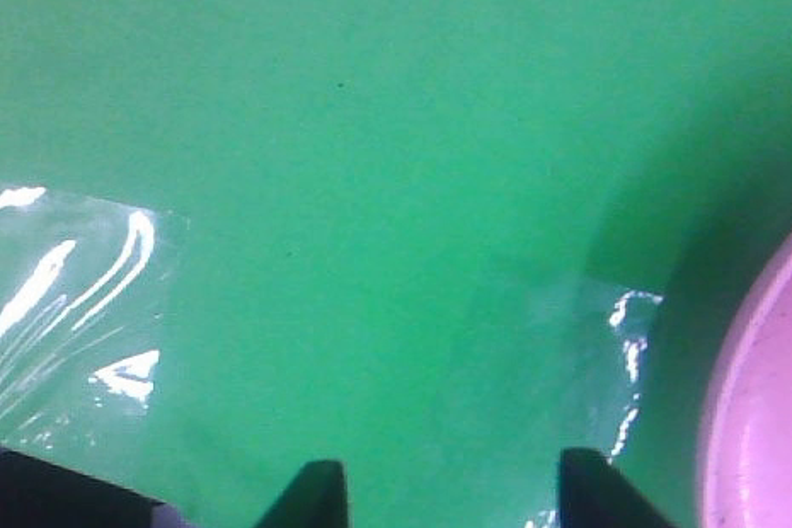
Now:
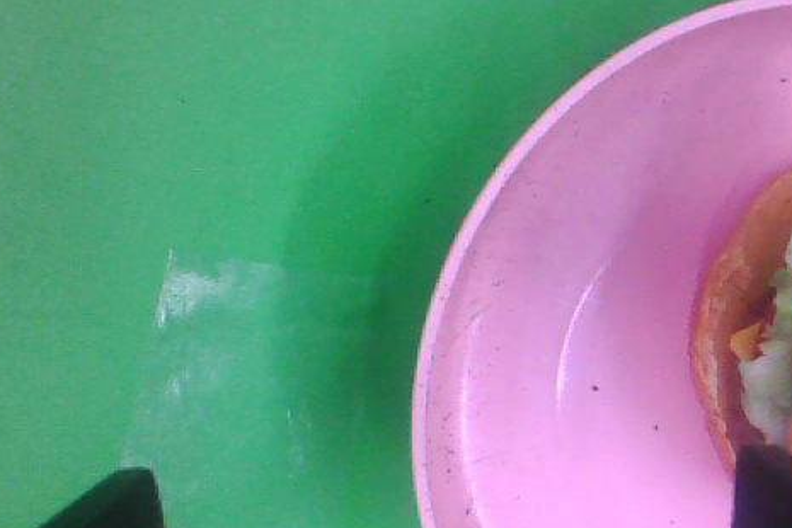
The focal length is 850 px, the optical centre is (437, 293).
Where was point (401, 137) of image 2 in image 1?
[707, 169]
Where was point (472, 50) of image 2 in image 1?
[786, 96]
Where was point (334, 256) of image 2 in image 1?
[630, 270]
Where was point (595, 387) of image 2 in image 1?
out of view
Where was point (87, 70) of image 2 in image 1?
[447, 86]
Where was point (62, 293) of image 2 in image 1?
[395, 276]
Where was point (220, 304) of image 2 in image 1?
[524, 301]
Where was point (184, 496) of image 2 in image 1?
[468, 465]
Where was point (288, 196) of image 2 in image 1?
[598, 213]
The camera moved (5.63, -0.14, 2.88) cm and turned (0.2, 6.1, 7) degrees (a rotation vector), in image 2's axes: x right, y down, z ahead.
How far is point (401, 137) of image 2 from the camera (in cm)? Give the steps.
Same point in image 1: (707, 169)
Lens distortion: small
Corrected for the turn = (707, 169) rotated by (-0.2, -6.1, -7) degrees = (594, 150)
Parallax in x = 594 - 401 = 193 px
Pixels from centre = 594 - 437 = 157 px
Depth = (focal length × move right - pixels from centre × move ahead) / parallax = (850 × 5.63 - 157 × 2.88) / 193 = (4785.5 - 452.16) / 193 = 4333.34 / 193 = 22.5 cm
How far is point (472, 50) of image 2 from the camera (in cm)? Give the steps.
Same point in image 1: (786, 96)
Lens distortion: small
Corrected for the turn = (786, 96) rotated by (-0.2, -6.1, -7) degrees = (659, 72)
Parallax in x = 659 - 472 = 187 px
Pixels from centre = 659 - 437 = 222 px
Depth = (focal length × move right - pixels from centre × move ahead) / parallax = (850 × 5.63 - 222 × 2.88) / 187 = (4785.5 - 639.36) / 187 = 4146.14 / 187 = 22.2 cm
